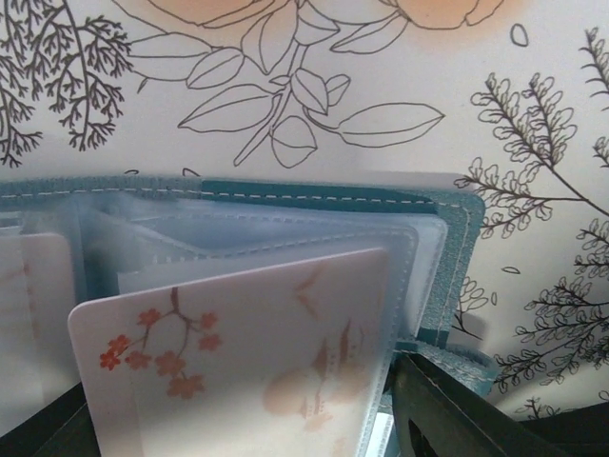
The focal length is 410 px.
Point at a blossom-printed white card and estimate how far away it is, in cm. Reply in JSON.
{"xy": [230, 362], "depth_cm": 8.0}
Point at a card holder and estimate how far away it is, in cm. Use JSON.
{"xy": [121, 235], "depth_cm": 8.3}
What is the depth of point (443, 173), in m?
0.08
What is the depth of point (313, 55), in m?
0.07
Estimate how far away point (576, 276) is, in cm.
9.8
